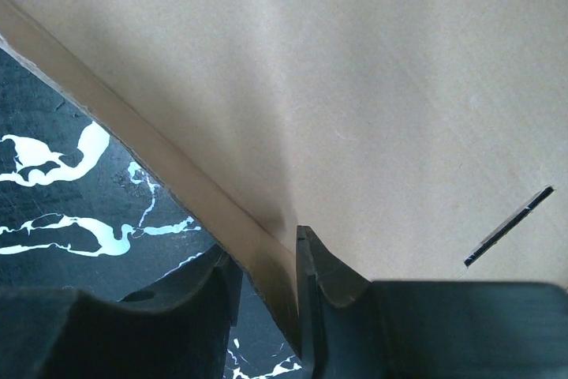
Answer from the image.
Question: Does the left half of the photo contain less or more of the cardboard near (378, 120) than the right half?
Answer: less

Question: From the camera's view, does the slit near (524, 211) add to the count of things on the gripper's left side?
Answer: no

